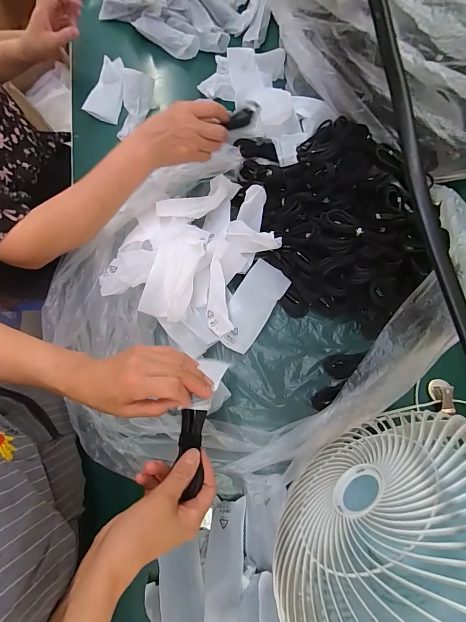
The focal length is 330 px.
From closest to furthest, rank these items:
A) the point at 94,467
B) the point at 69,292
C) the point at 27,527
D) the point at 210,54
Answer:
1. the point at 27,527
2. the point at 94,467
3. the point at 69,292
4. the point at 210,54

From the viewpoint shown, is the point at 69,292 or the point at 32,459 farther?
the point at 69,292

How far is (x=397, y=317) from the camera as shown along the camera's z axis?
1.423ft

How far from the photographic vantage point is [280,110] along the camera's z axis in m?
0.552

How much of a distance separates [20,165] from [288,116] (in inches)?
16.98

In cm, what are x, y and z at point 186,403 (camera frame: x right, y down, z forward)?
(-4.8, 9.5, 34.5)

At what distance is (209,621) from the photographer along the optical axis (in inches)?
14.05

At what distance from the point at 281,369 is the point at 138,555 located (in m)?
0.293

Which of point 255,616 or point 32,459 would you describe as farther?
point 255,616

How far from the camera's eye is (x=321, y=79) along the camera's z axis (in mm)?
534

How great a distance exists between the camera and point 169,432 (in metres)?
0.439

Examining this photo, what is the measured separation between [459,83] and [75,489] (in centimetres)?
70.7

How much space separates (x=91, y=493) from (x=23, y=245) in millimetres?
334

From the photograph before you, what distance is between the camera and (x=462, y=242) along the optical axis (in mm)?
447

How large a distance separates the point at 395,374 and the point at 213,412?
0.248 meters

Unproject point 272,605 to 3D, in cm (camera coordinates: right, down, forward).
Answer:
(4.4, 32.9, 37.4)

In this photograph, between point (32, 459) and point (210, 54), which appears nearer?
point (32, 459)

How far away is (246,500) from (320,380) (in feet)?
0.627

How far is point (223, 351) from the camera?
518 millimetres

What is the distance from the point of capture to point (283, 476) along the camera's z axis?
43.9 centimetres

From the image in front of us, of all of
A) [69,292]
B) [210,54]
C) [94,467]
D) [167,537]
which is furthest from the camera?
[210,54]

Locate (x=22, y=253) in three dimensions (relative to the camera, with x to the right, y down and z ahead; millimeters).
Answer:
(-281, -77, 447)

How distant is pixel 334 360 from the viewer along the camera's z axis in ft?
1.618
